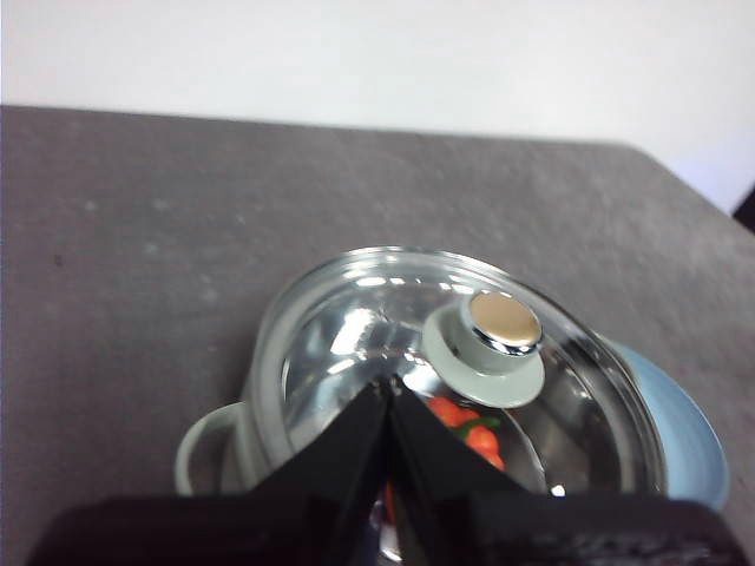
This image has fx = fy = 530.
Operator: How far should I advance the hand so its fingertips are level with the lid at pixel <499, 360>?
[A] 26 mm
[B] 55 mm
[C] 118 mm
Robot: [C] 118 mm
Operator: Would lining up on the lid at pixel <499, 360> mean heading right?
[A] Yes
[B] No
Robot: [A] Yes
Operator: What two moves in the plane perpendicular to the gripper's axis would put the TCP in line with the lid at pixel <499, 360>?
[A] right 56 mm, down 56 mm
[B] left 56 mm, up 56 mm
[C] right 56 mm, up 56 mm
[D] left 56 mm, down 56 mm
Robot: [A] right 56 mm, down 56 mm
